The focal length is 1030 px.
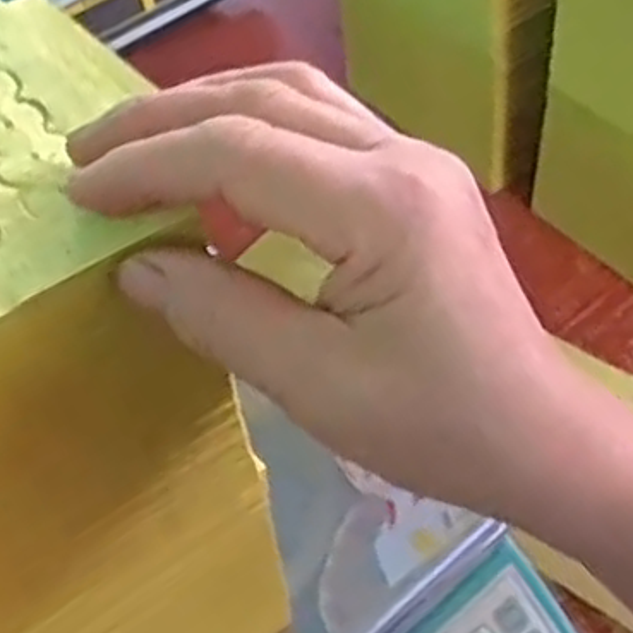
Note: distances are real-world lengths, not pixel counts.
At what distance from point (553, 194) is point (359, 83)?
18.6 cm

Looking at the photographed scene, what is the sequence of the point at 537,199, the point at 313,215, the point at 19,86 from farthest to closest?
the point at 537,199
the point at 19,86
the point at 313,215

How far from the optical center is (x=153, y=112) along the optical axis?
261mm

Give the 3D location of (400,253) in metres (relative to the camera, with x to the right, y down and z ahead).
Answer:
(0.019, -0.014, 0.232)

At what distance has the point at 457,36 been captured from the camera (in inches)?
26.35

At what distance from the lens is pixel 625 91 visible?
585mm

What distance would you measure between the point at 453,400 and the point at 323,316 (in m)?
0.04

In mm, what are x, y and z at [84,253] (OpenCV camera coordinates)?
(-57, -16, 253)

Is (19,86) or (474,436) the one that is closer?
(474,436)

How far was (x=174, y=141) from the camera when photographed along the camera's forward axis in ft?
0.79

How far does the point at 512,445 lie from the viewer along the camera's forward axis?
245 millimetres

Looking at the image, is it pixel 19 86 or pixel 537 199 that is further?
pixel 537 199

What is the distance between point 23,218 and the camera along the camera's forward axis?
26.5cm

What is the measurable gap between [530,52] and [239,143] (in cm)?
45.1

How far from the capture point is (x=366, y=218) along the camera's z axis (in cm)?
23.1

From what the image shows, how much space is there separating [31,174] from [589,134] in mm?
433

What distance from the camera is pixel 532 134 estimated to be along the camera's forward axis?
68.1cm

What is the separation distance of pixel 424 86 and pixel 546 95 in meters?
0.10

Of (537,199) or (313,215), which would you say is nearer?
(313,215)

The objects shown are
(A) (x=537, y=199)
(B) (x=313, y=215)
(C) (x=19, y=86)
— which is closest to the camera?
(B) (x=313, y=215)

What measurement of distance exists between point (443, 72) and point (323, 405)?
19.66 inches

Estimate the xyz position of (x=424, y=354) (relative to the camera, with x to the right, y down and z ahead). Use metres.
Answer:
(0.025, 0.008, 0.236)

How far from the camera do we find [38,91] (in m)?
0.30
